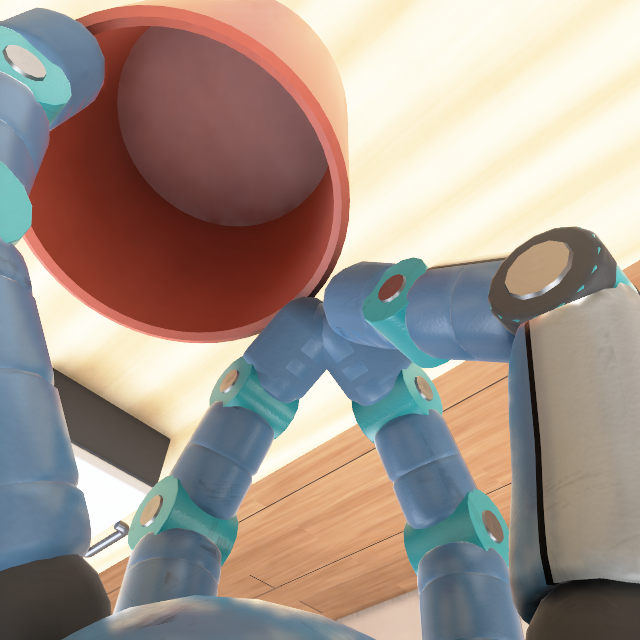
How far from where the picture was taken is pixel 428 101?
0.31 meters

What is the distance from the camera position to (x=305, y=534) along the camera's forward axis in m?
1.98

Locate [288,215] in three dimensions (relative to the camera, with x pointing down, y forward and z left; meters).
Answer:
(-0.030, 0.167, 0.009)

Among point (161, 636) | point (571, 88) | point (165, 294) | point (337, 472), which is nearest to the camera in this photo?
point (161, 636)

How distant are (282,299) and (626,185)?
11.31 inches

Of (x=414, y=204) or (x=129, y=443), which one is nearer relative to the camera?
(x=414, y=204)

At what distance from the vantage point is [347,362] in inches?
4.57

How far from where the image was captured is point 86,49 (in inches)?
3.59

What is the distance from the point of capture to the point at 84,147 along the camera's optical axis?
0.14 meters

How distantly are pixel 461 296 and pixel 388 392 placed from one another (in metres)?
0.04

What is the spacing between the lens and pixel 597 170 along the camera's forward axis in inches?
13.08

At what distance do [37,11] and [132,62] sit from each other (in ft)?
0.20

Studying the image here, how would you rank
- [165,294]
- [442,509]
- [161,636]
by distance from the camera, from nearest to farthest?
[161,636] → [442,509] → [165,294]

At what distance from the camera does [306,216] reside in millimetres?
155

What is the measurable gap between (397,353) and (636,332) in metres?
0.06

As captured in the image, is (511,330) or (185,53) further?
(185,53)

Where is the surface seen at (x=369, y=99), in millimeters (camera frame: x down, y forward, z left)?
(-117, 312, -26)

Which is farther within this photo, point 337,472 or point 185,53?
point 337,472

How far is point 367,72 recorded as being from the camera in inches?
11.95

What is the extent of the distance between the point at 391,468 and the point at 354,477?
1712 millimetres

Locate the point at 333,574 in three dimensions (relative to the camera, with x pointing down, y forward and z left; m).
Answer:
(0.927, 2.140, -0.049)

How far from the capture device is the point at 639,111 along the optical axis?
0.31 meters

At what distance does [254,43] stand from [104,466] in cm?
40.2
